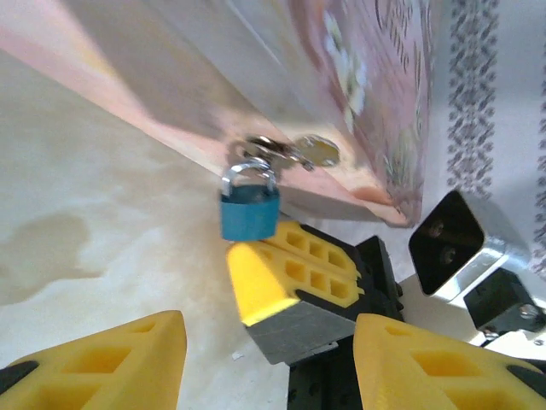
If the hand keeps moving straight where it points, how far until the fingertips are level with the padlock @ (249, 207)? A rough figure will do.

5 cm.

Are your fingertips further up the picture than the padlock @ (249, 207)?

No.

